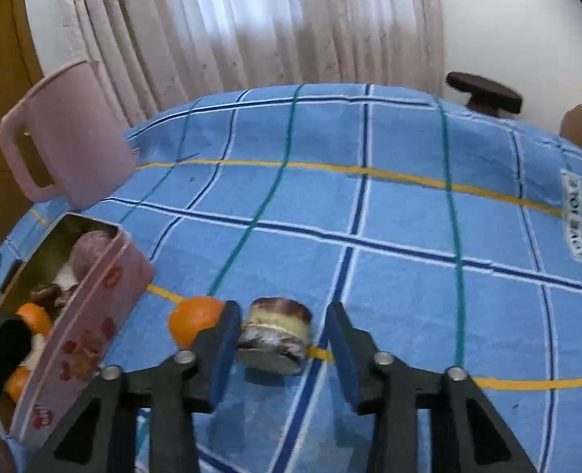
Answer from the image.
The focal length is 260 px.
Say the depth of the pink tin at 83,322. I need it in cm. 11.9cm
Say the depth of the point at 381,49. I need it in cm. 119.7cm
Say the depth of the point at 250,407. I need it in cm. 10.7cm
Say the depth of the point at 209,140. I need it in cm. 28.8cm
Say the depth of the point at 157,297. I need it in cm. 16.4cm
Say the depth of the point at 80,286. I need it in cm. 12.0cm
